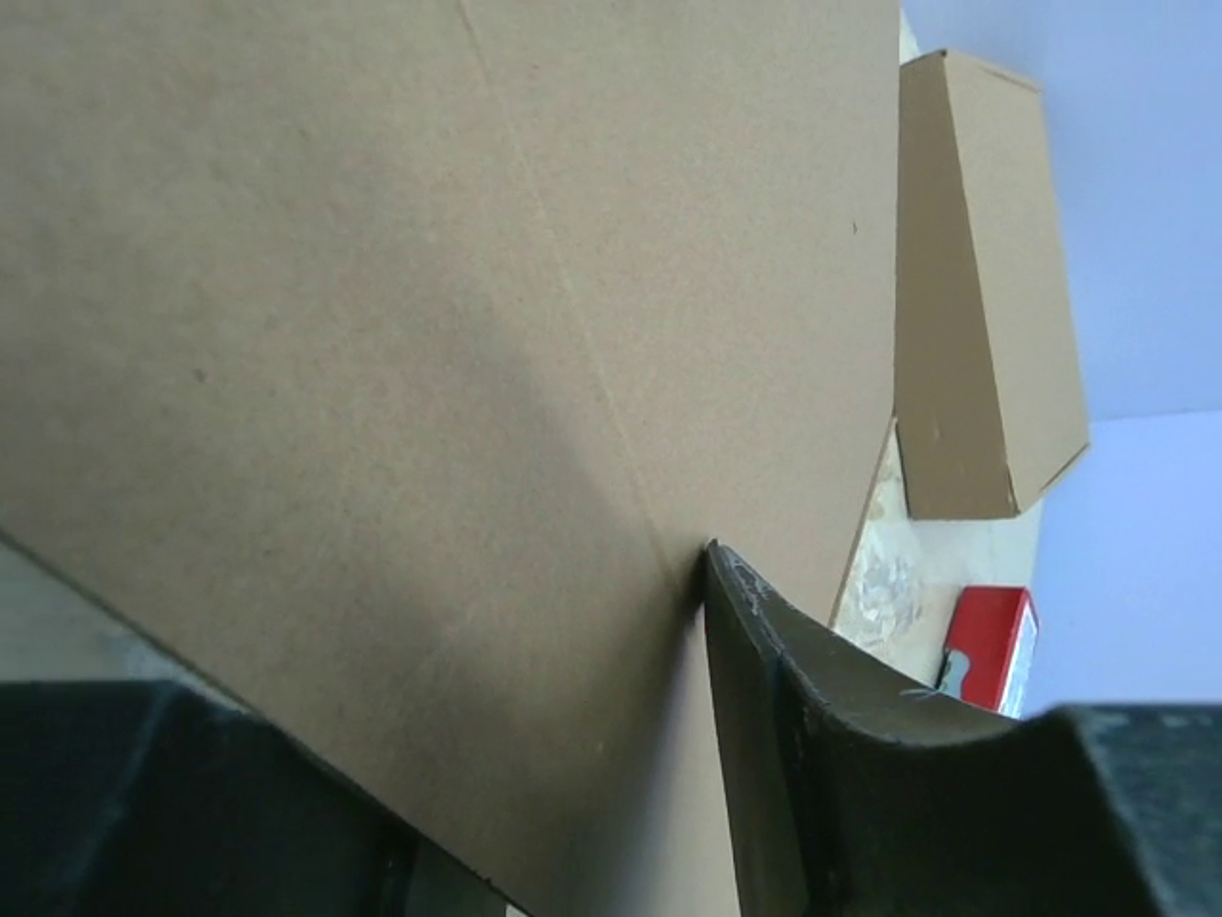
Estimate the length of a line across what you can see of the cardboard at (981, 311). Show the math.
True span ≈ 25.6 cm
Opposite edges: (958, 54), (1000, 516)
Span in pixels = √((1000 − 958)² + (516 − 54)²) = 464 px
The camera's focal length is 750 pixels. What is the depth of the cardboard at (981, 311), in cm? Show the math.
Distance = focal length × true span / span in pixels = 750 × 25.6 / 464 = 41.4 cm
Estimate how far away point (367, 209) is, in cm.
6.7
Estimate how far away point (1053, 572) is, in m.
0.686
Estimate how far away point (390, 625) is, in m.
0.073
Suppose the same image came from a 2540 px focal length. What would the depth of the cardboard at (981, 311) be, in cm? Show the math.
Distance = focal length × true span / span in pixels = 2540 × 25.6 / 464 = 140.1 cm
